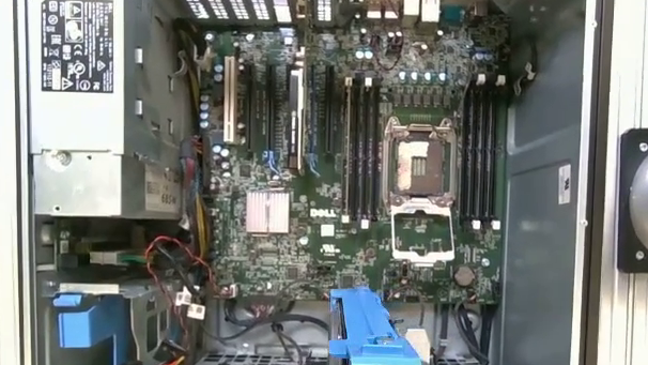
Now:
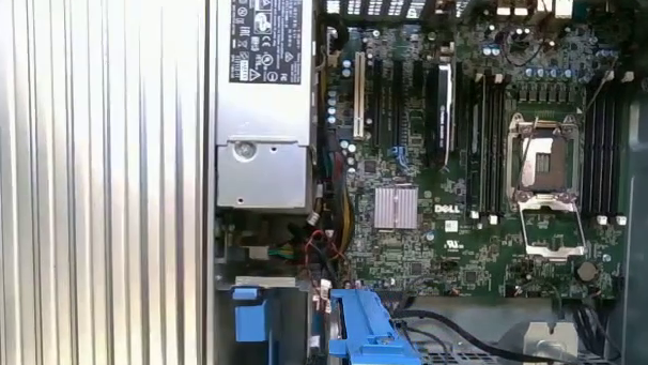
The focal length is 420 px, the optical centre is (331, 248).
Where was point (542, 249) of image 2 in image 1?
[411, 254]
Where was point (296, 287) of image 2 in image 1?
[120, 293]
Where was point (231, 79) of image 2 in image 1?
[43, 88]
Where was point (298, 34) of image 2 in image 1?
[110, 43]
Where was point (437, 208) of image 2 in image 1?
[313, 212]
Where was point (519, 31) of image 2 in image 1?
[391, 34]
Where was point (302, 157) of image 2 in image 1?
[117, 166]
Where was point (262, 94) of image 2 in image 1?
[75, 103]
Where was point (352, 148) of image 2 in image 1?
[225, 152]
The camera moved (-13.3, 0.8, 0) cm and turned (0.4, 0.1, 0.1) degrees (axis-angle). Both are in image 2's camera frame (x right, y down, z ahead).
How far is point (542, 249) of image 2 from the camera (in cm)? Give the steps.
In image 1: (411, 254)
Lens distortion: small
Without the rotation = (411, 254) rotated by (-0.4, -0.1, -0.1) degrees = (410, 257)
Disparity in x = 410 - 542 = -132 px
Pixels from centre = 410 - 331 = 79 px
Depth = (focal length · move right - pixels from centre · move ahead) / disparity = (420 · (-13.3) - 79 · 0) / (-132) = (-5586 - 0) / (-132) = -5586 / (-132) = 42.3 cm
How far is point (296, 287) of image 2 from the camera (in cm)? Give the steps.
In image 1: (120, 293)
Lens distortion: small
Without the rotation = (120, 293) rotated by (-0.4, -0.1, -0.1) degrees = (119, 296)
Disparity in x = 119 - 296 = -177 px
Pixels from centre = 119 - 331 = -212 px
Depth = (focal length · move right - pixels from centre · move ahead) / disparity = (420 · (-13.3) - (-212) · 0) / (-177) = (-5586 - 0) / (-177) = -5586 / (-177) = 31.6 cm
